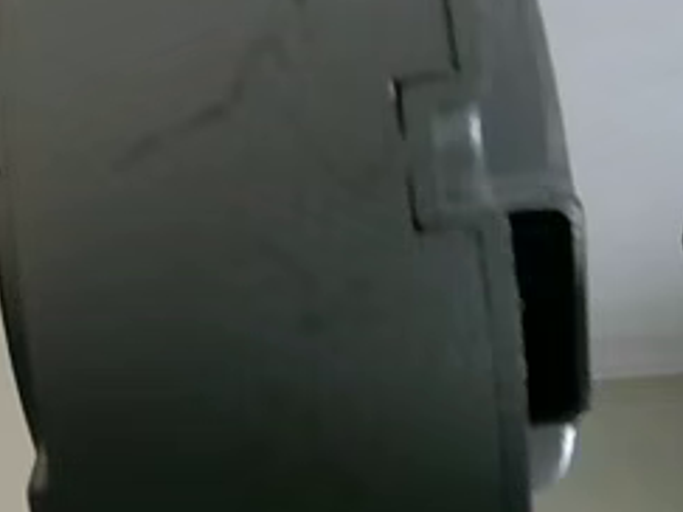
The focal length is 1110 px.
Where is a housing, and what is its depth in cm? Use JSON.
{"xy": [223, 198], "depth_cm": 7.5}
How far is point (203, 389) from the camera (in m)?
0.07
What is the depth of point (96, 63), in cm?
7.8
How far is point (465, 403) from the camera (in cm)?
6.8
